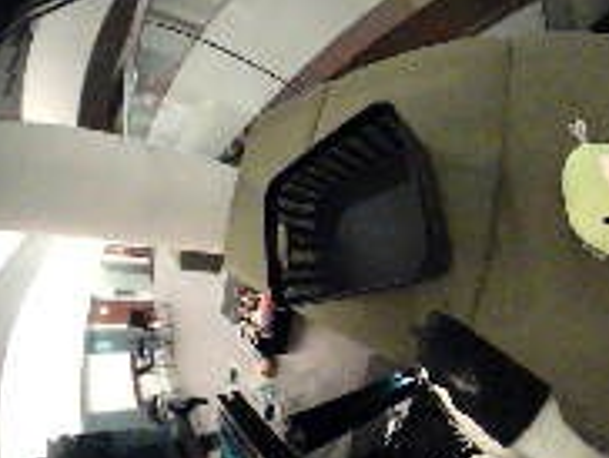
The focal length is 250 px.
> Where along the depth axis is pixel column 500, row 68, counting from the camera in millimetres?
366 mm
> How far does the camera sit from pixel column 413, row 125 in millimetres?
509 mm
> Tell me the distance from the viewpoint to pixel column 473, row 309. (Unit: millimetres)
326 mm
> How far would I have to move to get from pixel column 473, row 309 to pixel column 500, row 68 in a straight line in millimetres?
488 mm
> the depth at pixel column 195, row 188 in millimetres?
1487 mm
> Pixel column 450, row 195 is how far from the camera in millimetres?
404 mm
